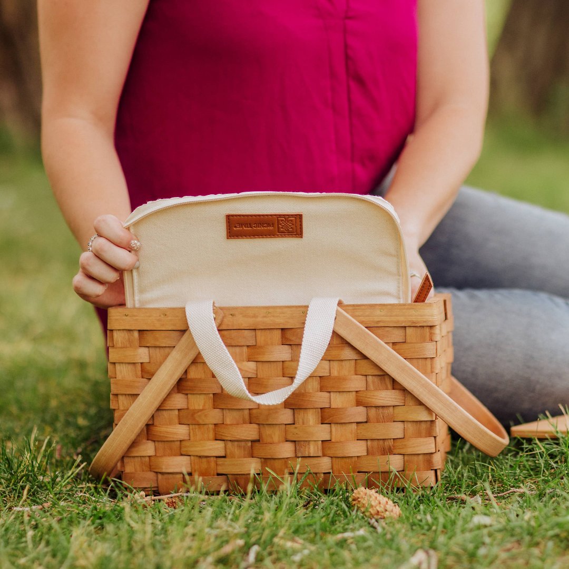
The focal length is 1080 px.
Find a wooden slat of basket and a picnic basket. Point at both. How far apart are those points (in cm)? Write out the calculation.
Wooden slat of basket: at (280, 316), depth ~ 98.6 cm
Picnic basket: at (308, 427), depth ~ 100.0 cm
Offset in the image plane ~ 10.7 cm
Depth offset = 100.0 - 98.6 = 1.4 cm
Total distance = sqrt(offset in the image plane**2 + depth offset**2) = sqrt(10.7**2 + 1.4**2) = 10.8 cm
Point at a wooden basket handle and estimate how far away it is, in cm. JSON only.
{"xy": [428, 391], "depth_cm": 98.5}
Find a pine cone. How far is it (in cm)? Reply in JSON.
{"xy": [374, 504], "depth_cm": 95.0}
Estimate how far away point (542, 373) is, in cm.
120.2
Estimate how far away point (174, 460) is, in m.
1.01
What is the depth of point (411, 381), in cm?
98.4
